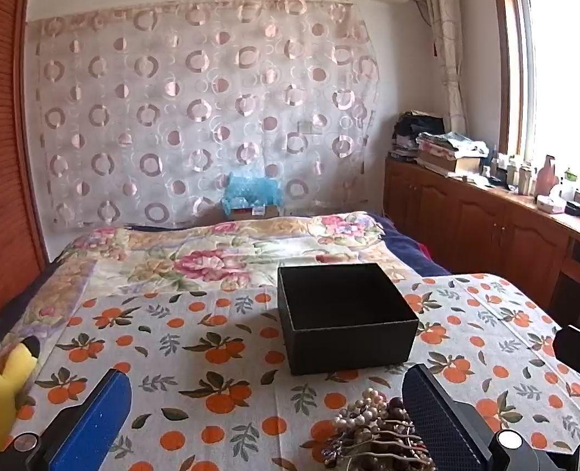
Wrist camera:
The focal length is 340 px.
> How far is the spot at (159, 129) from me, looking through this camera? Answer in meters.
1.931 meters.
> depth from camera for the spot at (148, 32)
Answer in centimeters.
170.4 centimeters.
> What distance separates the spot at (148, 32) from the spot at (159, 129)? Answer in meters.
0.655 meters.
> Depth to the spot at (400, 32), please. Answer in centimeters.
207.5 centimeters.
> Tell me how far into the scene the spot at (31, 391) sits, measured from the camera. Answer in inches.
9.8 inches.
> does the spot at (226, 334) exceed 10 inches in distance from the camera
Yep.
